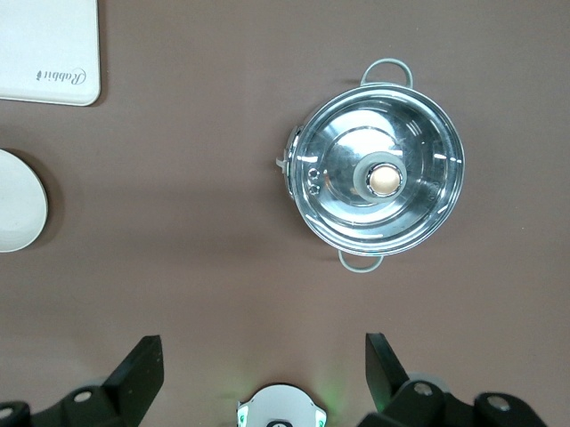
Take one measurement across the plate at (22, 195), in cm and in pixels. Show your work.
Physical span ≈ 16.1 cm
Opposite edges: (23, 162), (23, 247)
Span in pixels = 247 - 162 = 85 px
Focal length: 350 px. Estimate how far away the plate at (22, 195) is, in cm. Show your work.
Depth = focal length · physical span / span in pixels = 350 · 16.1 / 85 = 66.3 cm
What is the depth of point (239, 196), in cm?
63.1
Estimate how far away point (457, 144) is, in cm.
49.2
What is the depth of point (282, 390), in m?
0.702
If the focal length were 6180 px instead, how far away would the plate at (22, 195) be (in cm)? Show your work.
Depth = focal length · physical span / span in pixels = 6180 · 16.1 / 85 = 1170.6 cm
